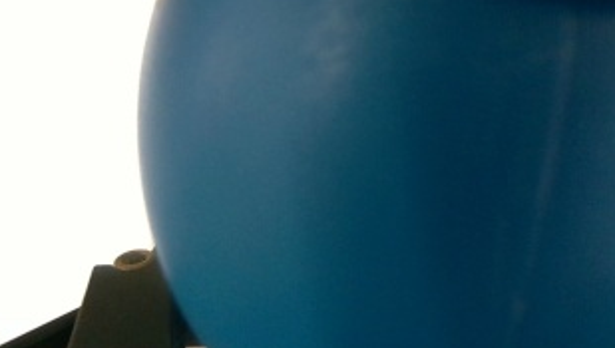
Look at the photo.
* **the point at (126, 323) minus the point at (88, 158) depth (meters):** -0.146
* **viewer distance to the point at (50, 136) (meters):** 0.215
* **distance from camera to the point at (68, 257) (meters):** 0.187
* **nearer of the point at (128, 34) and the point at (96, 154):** point at (96, 154)
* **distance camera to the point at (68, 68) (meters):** 0.235
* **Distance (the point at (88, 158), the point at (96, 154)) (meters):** 0.004
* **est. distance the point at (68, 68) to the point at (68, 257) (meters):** 0.109
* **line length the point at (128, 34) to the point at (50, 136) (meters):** 0.075
